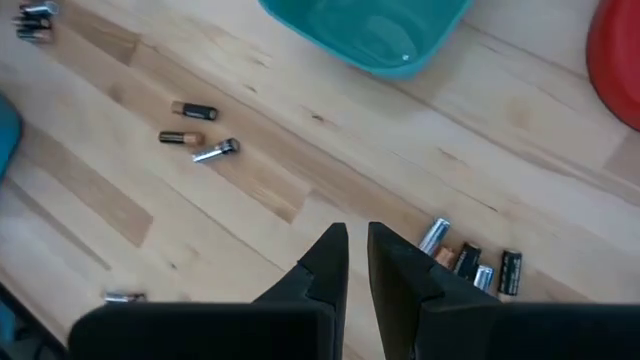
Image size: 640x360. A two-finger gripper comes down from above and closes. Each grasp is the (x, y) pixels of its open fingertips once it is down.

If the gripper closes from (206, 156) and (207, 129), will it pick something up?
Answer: No

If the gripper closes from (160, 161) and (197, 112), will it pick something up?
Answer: No

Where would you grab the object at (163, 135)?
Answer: [[183, 154], [185, 122]]

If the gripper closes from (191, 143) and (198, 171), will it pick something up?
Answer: No

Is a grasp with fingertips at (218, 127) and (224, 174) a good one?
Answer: Yes

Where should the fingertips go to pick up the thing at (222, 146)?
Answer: [[214, 134], [221, 167]]

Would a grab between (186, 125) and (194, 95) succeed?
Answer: Yes

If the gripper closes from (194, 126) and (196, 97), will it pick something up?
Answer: Yes

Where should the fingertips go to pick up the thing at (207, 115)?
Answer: [[166, 110], [230, 113]]

